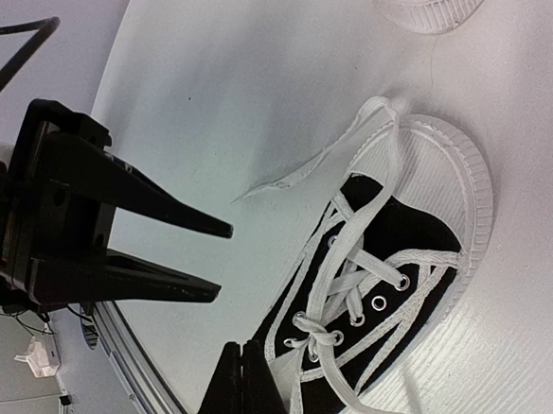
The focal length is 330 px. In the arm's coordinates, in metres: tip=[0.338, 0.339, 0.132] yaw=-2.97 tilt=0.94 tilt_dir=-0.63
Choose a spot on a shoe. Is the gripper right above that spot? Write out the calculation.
Shoe: pixel (392, 255)
Going straight down, the gripper lands at: (360, 304)
Offset right in the image ≈ 0.016 m
Offset up in the image ≈ 0.025 m
Image right, in the arm's axes = (cos(yaw), sin(yaw)) = (cos(-2.97), sin(-2.97)) = (-0.985, -0.171)
Image up, in the arm's axes = (-sin(yaw), cos(yaw)) = (0.171, -0.985)
Move = offset right × image right + offset up × image up = 0.016 × (-0.985, -0.171) + 0.025 × (0.171, -0.985) = (-0.011, -0.027) m
Goal = tip + move = (0.338, 0.339) + (-0.011, -0.027) = (0.327, 0.312) m
Distance to move = √((-0.011)² + (-0.027)²) = 0.029 m
Lined up (within 0.02 m)? 0.029 ≥ 0.02, so no
